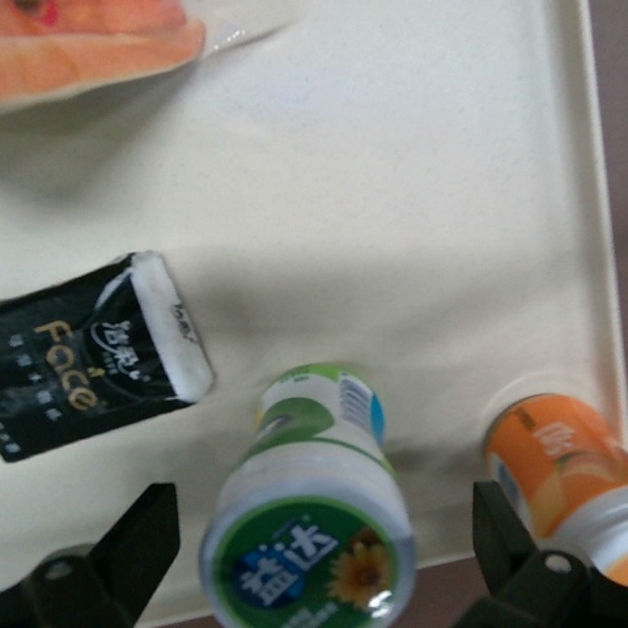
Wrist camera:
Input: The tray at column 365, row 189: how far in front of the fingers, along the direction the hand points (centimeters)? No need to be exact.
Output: Roughly 4 centimeters ahead of the tips.
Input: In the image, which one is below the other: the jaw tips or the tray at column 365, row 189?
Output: The jaw tips appear below the tray at column 365, row 189 in the image.
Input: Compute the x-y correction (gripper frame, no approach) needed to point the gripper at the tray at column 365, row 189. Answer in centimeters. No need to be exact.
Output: Move 1 centimeter to the right and 9 centimeters up.
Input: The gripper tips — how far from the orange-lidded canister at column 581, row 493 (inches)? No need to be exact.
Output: It's 3 inches.
